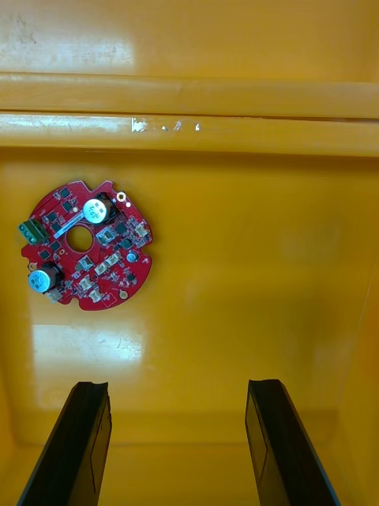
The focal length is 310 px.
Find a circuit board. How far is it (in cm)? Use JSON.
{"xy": [114, 264], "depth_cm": 21.6}
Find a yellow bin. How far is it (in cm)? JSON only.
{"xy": [254, 164], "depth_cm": 20.9}
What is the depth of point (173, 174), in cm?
21.0
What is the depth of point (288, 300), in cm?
24.3
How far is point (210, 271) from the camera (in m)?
0.234
